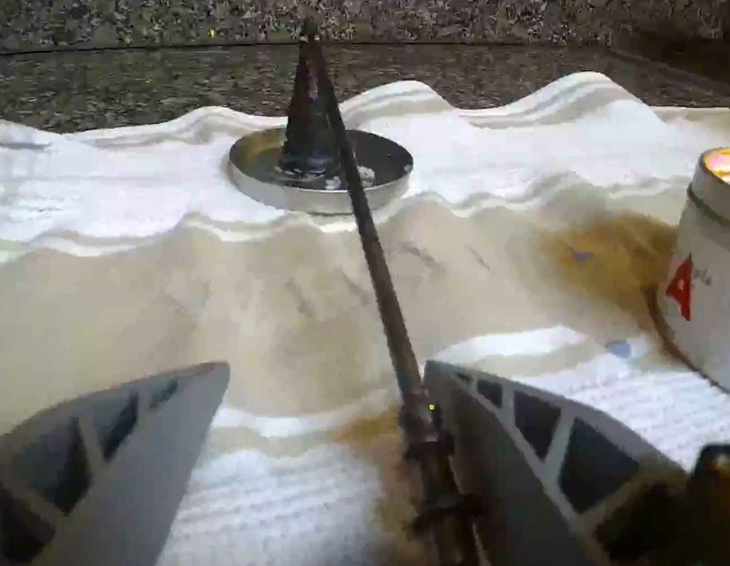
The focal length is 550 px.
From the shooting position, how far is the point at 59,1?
0.420 metres

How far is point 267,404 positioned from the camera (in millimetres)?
127

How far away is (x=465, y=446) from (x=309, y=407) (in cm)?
4.2

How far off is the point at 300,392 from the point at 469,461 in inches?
1.90

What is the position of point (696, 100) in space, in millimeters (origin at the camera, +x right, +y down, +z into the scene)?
(308, -162, 475)

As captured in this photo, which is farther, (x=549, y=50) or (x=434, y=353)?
(x=549, y=50)

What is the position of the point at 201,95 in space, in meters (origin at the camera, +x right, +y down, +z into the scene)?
(-0.110, -0.126, 0.351)

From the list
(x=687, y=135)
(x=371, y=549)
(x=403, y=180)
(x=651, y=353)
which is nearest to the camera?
(x=371, y=549)

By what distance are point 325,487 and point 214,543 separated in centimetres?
2.4

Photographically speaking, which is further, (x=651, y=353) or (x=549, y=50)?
(x=549, y=50)

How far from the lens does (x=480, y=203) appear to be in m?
0.233

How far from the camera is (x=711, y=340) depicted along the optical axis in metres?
0.145

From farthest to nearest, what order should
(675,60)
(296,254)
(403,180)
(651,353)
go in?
(675,60) > (403,180) > (296,254) > (651,353)

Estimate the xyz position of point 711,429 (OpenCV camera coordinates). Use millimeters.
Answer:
(85, 37, 131)

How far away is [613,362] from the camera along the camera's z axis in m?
0.154

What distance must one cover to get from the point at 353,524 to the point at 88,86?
1.194 ft

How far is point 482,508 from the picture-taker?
93 mm

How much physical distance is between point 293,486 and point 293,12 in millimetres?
514

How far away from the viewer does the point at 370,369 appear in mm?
142

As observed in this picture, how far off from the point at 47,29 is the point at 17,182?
0.328 meters

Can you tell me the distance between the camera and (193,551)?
0.307 feet

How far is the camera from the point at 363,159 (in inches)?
9.69

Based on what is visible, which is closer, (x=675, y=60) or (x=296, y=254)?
(x=296, y=254)
